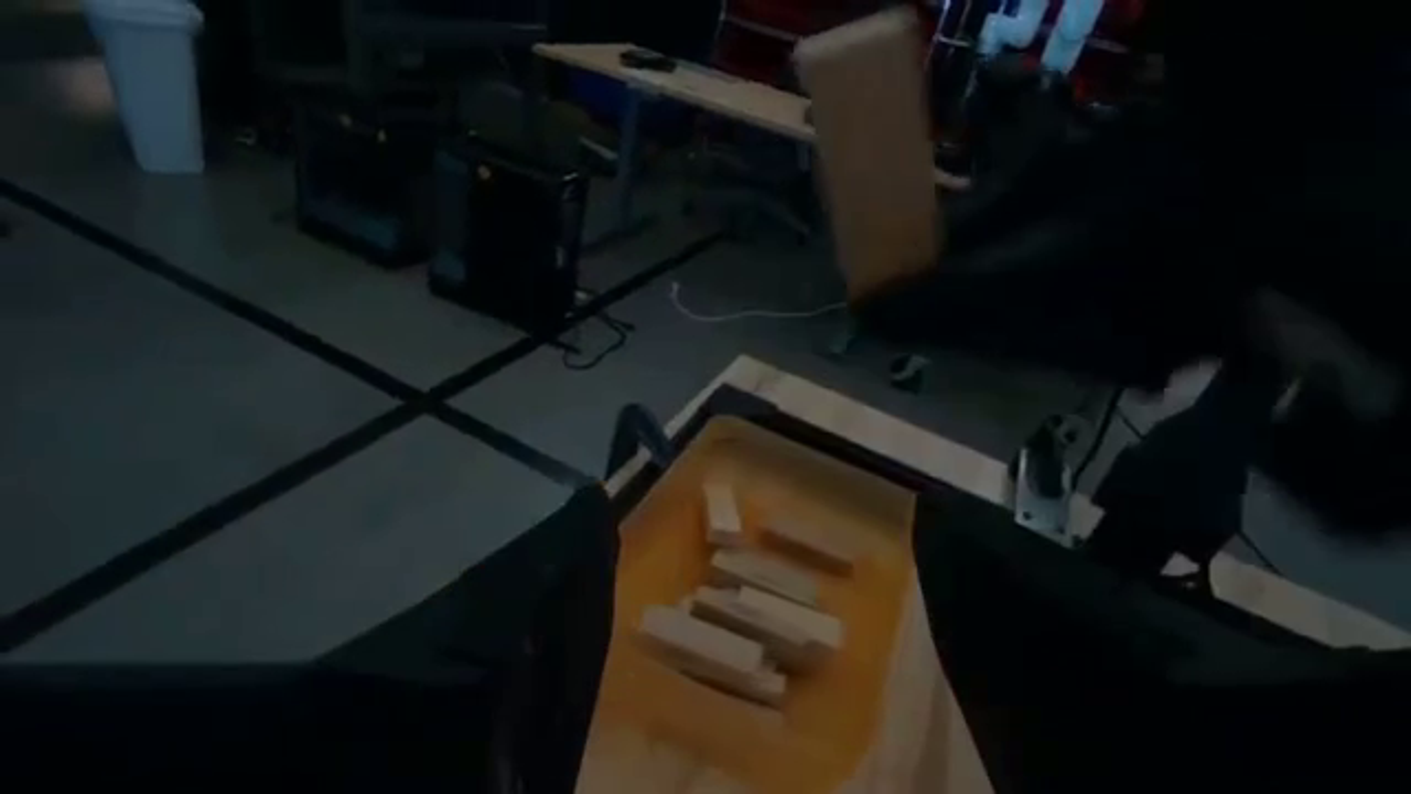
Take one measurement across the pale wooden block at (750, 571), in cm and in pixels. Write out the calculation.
Real span ≈ 7.7 cm
Endpoints: (714, 563), (817, 586)
Span in pixels = √((817 - 714)² + (586 - 563)²) = 106 px
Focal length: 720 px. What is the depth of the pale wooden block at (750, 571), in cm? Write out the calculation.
Depth = focal length · real span / span in pixels = 720 · 7.7 / 106 = 52.3 cm
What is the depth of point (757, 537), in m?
0.57
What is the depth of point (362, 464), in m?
1.69
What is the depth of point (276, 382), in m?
1.88
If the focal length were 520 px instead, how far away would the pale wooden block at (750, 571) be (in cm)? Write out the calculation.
Depth = focal length · real span / span in pixels = 520 · 7.7 / 106 = 37.8 cm
